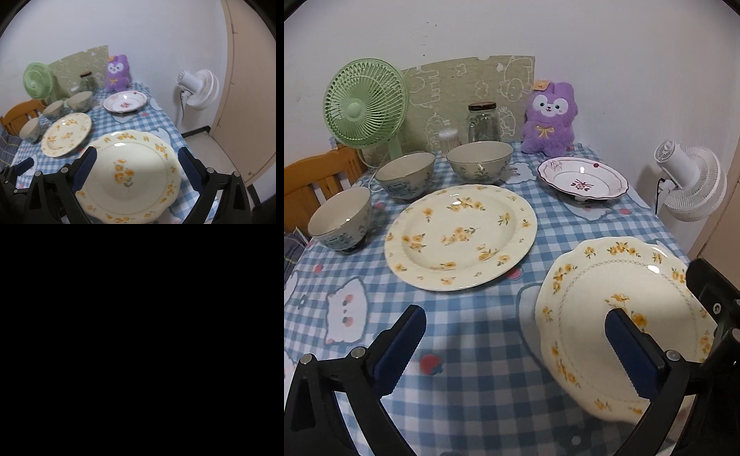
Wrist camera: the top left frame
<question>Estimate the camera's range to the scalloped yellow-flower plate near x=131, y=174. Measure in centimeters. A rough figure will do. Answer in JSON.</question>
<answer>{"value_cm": 20}</answer>
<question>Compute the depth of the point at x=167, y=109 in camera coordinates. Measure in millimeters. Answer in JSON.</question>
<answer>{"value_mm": 861}</answer>
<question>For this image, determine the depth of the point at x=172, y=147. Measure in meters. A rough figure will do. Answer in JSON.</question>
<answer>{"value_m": 0.25}</answer>
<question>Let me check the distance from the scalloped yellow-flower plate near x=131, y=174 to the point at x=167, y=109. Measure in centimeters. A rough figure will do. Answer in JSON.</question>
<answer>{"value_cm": 74}</answer>
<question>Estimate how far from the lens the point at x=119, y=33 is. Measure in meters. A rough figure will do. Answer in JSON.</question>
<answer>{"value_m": 0.47}</answer>
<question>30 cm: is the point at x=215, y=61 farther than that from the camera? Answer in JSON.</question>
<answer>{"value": true}</answer>
